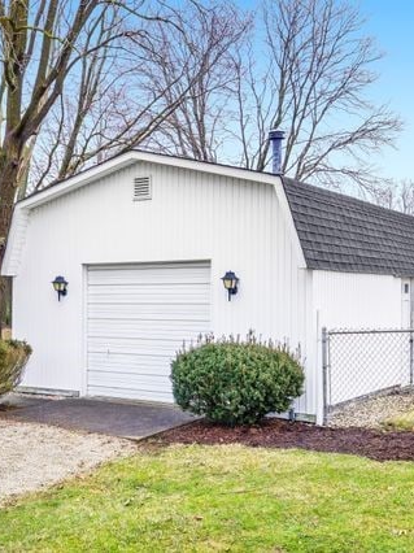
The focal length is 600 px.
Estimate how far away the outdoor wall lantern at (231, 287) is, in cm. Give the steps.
Opposite edges: (227, 271), (235, 295)
Real size ≈ 34.0 cm
Size in the image = √((235 - 227)² + (295 - 271)²) = 25 px
Depth = focal length × real size / size in the image = 600 × 34.0 / 25 = 816.0 cm
